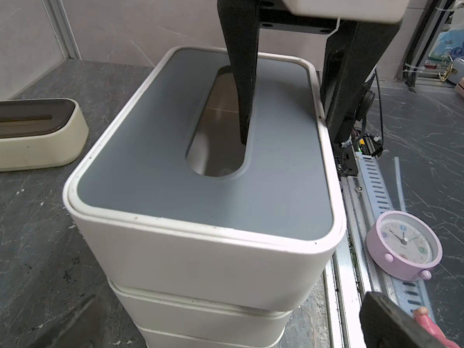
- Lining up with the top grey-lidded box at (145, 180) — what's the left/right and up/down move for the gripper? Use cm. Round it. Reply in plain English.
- Approximately 4 centimetres to the left and 3 centimetres up.
